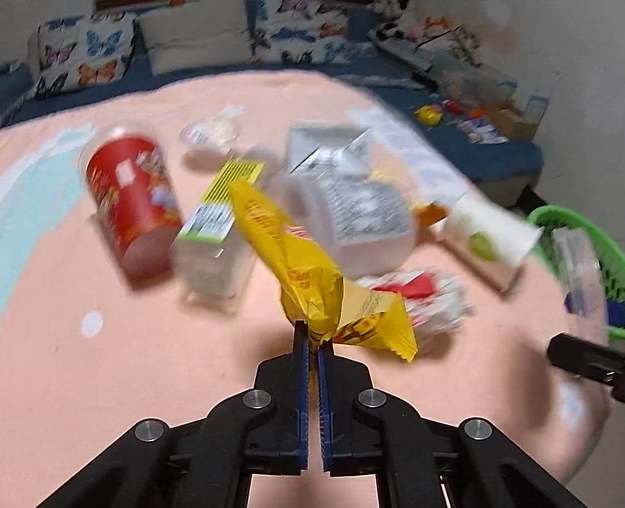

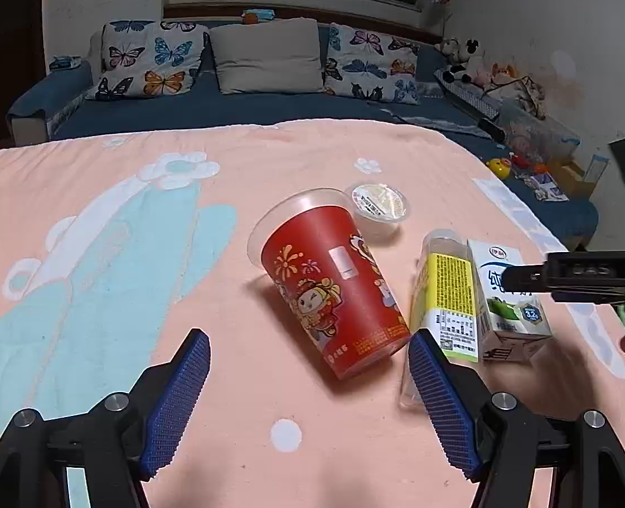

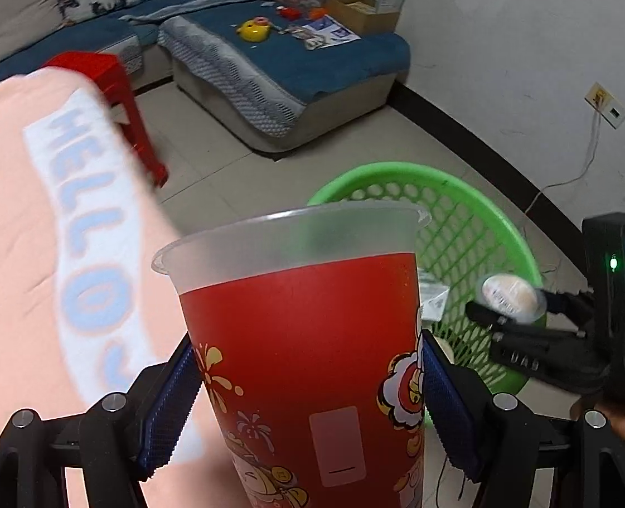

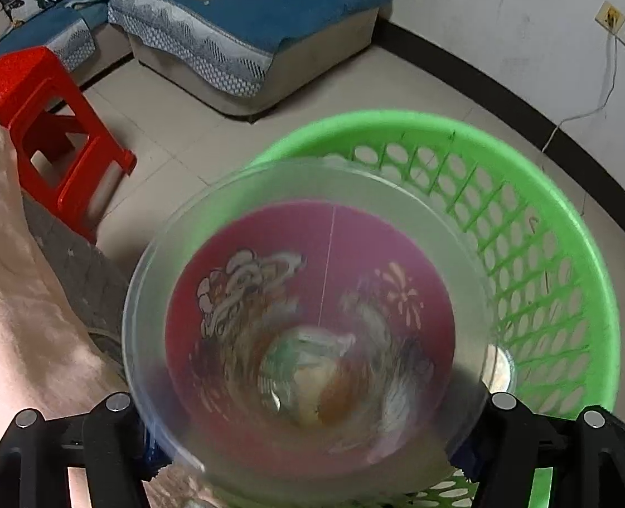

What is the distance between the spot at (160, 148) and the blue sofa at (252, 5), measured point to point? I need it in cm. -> 51.7 centimeters
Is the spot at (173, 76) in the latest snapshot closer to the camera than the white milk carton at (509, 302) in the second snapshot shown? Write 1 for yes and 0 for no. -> 0
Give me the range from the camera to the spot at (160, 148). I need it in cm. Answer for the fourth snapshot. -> 96.7 centimeters
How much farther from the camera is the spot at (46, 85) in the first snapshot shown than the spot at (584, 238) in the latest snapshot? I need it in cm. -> 101.8 centimeters
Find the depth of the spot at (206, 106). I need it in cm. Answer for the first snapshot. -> 47.4 centimeters
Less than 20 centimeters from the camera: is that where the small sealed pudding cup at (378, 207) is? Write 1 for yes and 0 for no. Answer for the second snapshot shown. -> 0
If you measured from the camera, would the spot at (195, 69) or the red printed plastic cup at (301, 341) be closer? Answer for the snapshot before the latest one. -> The red printed plastic cup at (301, 341)
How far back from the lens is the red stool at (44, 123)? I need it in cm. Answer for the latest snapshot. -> 75.9 centimeters
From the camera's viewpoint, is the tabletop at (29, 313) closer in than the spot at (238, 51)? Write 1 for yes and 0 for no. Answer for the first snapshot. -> 1
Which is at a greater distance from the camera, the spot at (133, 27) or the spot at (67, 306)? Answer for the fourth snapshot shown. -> The spot at (133, 27)
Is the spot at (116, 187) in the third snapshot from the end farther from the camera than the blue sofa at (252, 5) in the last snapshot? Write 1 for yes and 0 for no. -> 0
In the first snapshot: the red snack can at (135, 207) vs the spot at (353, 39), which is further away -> The spot at (353, 39)
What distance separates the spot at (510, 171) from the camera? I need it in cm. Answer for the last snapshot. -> 20.9 centimeters
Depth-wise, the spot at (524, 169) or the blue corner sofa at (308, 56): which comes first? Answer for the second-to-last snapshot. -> The blue corner sofa at (308, 56)
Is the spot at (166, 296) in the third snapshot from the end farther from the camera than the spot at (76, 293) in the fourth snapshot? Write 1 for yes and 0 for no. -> 0
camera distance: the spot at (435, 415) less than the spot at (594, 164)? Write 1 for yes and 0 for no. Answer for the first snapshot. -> 1
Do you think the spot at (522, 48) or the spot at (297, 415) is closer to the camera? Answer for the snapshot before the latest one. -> The spot at (297, 415)
